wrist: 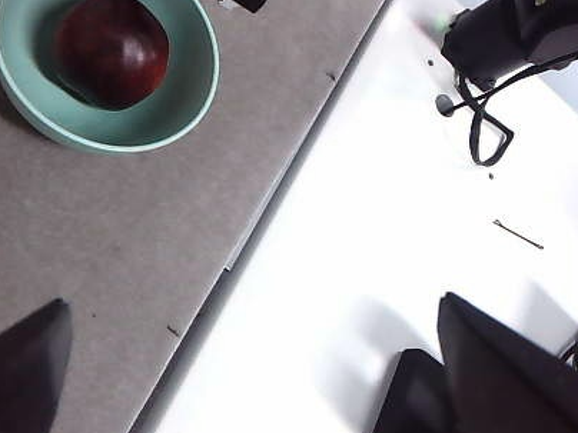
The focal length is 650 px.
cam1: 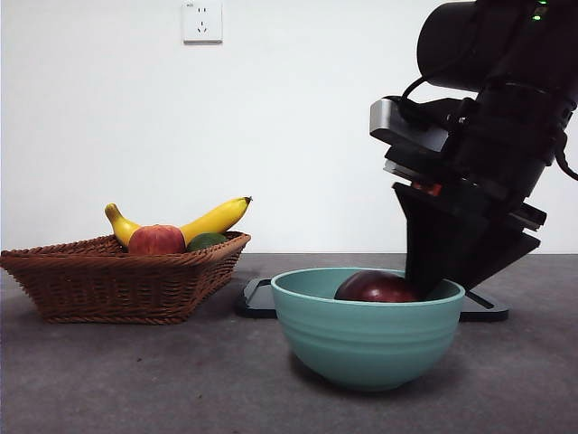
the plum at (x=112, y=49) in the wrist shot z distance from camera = 33 cm
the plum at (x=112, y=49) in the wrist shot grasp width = 6 cm
